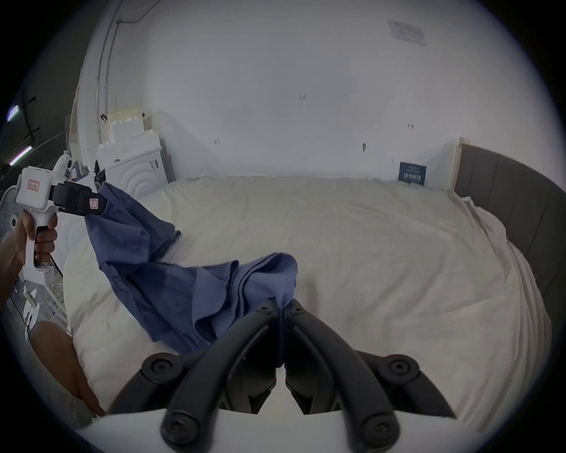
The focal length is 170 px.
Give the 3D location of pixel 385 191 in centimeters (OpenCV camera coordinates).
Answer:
(42.4, -14.7, 60.2)

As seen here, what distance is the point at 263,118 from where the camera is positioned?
0.874m

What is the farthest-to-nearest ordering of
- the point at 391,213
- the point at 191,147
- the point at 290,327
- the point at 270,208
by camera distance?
1. the point at 191,147
2. the point at 270,208
3. the point at 391,213
4. the point at 290,327

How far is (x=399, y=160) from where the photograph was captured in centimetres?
74.1

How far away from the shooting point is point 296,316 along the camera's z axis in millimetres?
81

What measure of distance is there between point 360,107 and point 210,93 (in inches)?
38.86

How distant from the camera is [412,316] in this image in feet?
0.607

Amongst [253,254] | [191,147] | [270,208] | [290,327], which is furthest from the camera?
[191,147]

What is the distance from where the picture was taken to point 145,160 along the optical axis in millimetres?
988

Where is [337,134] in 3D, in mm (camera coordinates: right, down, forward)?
(299, -506, 798)

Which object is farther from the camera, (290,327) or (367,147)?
(367,147)

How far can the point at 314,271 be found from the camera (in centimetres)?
29.9

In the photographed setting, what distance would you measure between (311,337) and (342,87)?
1.026 m

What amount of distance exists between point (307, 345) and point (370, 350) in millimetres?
186

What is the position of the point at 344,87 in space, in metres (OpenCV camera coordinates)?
(0.323, -0.735, 0.646)

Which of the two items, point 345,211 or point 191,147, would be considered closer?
point 345,211

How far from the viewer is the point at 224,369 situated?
1.70 inches

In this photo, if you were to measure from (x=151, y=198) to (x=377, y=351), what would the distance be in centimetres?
121.6

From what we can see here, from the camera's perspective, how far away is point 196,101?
0.916 m

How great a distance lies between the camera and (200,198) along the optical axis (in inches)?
27.82

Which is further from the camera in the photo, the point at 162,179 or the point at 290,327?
the point at 162,179

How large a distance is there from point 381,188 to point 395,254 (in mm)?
453

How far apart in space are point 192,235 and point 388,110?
1053 millimetres
